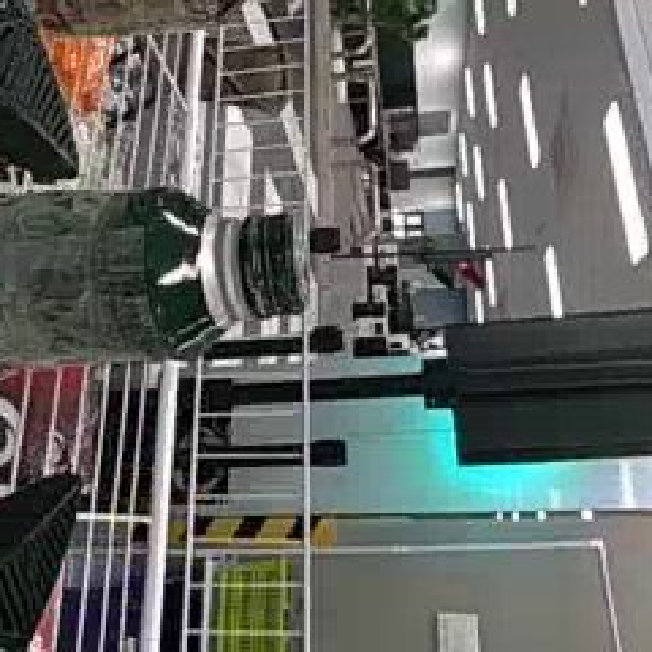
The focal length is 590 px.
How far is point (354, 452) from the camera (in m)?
2.023
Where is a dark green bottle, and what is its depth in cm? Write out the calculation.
Location: (77, 278)
Endpoints: (112, 193), (120, 358)
Apparent span = sqrt((120 - 112)**2 + (358 - 193)**2) = 165 px
Physical span ~ 5.9 cm
Distance from the camera = focal length * physical span / apparent span = 590 * 5.9 / 165 = 21.1 cm
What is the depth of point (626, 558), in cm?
178.5
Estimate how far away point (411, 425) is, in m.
2.028
